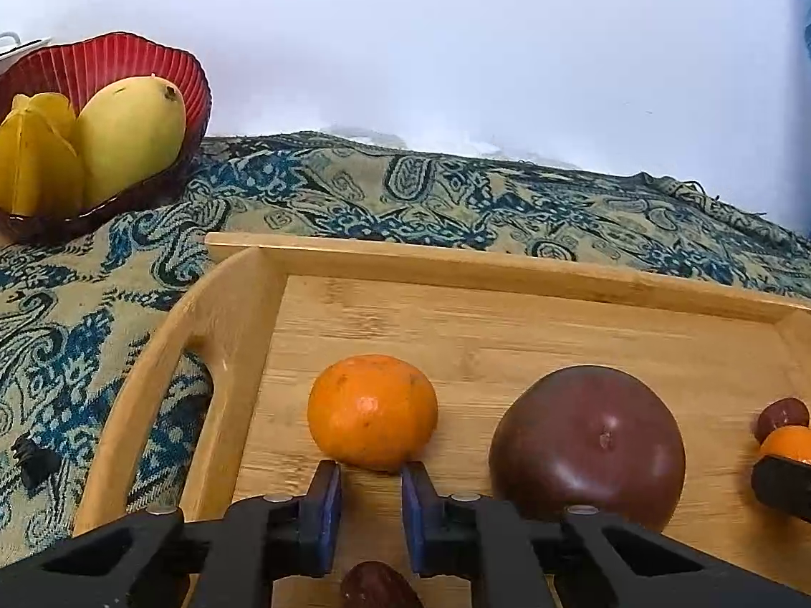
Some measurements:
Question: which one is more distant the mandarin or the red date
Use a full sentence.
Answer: Between the mandarin and the red date, the more distant from the lens is the mandarin.

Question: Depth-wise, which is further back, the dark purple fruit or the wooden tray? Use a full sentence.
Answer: Of the two, the dark purple fruit and the wooden tray, the farther is the wooden tray.

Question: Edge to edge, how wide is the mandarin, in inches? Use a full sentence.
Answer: The true width of the mandarin is 1.6 in.

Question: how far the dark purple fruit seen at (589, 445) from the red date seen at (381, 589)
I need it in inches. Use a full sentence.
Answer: A straight line from the dark purple fruit to the red date would be 2.7 in long.

